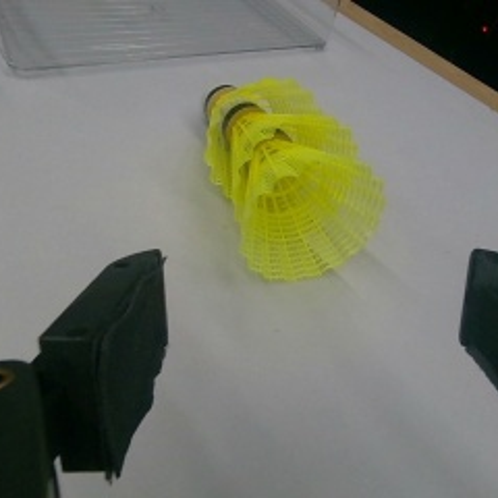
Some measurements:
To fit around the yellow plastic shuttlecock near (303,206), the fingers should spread 6.4 centimetres.
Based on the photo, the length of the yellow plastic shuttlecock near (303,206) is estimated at 9.5 centimetres.
